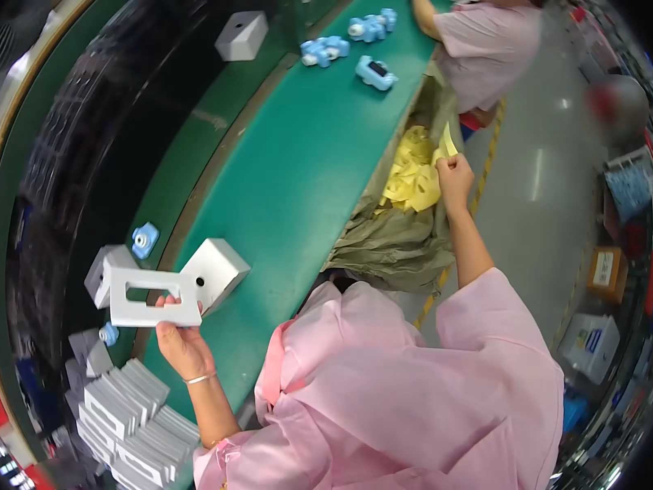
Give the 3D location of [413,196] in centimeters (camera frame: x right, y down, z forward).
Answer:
(28.5, -15.7, 77.6)

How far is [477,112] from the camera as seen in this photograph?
2.641ft

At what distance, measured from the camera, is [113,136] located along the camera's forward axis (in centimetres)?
51.6

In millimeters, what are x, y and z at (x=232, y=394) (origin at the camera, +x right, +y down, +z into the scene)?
(-235, 385, 526)

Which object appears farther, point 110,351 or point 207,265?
point 110,351

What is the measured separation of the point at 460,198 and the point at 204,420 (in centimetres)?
56.4

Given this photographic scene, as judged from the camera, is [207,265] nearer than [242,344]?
Yes

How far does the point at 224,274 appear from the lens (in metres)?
0.43

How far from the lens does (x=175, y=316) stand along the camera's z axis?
11.49 inches

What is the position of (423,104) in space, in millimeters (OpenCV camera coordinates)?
(369, -519, 781)

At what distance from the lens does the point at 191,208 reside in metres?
0.52

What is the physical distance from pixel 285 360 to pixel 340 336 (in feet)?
0.30

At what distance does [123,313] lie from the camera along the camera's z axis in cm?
23.5

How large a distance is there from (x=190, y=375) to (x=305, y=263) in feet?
1.01

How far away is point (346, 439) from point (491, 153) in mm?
1714

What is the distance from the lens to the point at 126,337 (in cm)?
51.1

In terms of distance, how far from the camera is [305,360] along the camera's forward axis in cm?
32.8

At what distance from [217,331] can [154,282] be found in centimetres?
26.6

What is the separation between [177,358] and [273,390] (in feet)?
0.48

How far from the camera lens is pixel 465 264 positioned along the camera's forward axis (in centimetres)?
38.3
